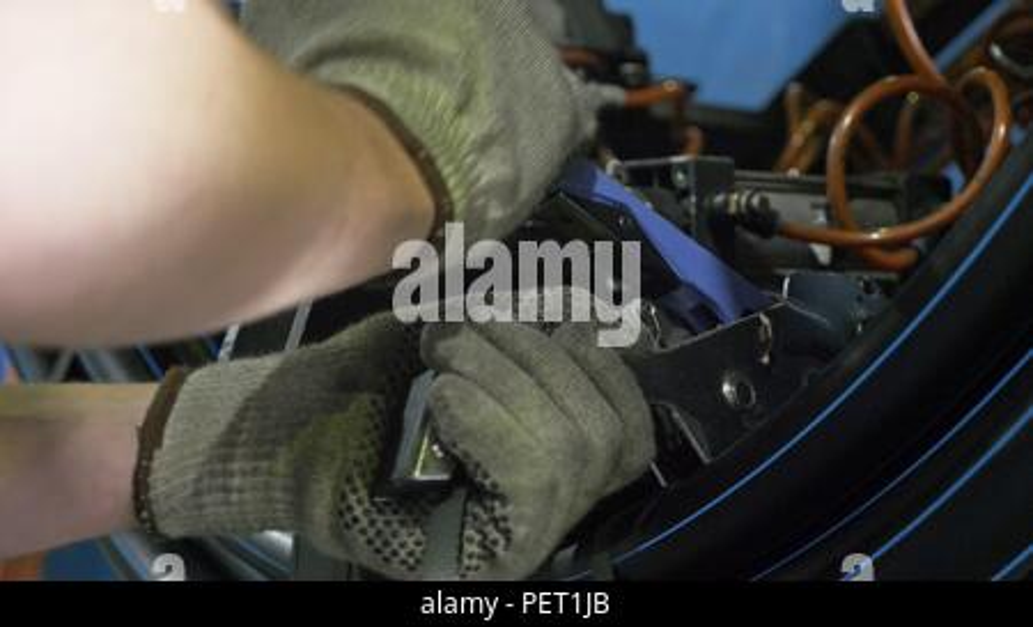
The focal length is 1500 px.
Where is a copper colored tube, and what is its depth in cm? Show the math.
Position in the image: (928, 221)
Edge pixels: (829, 244), (999, 76)
Apparent span = √((999 − 829)² + (244 − 76)²) = 239 px
True span ≈ 10.8 cm
Distance = focal length × true span / apparent span = 1500 × 10.8 / 239 = 67.8 cm
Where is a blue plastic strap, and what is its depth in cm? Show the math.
Position in the image: (673, 251)
Edge pixels: (572, 166), (744, 315)
Apparent span = √((744 − 572)² + (315 − 166)²) = 228 px
True span ≈ 8.6 cm
Distance = focal length × true span / apparent span = 1500 × 8.6 / 228 = 56.6 cm
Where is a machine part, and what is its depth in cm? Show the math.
Position in the image: (767, 207)
Edge pixels: (618, 177), (944, 200)
Apparent span = √((944 − 618)² + (200 − 177)²) = 327 px
True span ≈ 14.6 cm
Distance = focal length × true span / apparent span = 1500 × 14.6 / 327 = 67.0 cm
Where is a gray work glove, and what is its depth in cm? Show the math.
Position in the image: (343, 444)
Edge pixels: (141, 458), (650, 426)
Apparent span = √((650 − 141)² + (458 − 426)²) = 510 px
True span ≈ 16.9 cm
Distance = focal length × true span / apparent span = 1500 × 16.9 / 510 = 49.7 cm
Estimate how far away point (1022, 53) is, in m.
0.768
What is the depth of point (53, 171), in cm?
37.4
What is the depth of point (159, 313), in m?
0.392
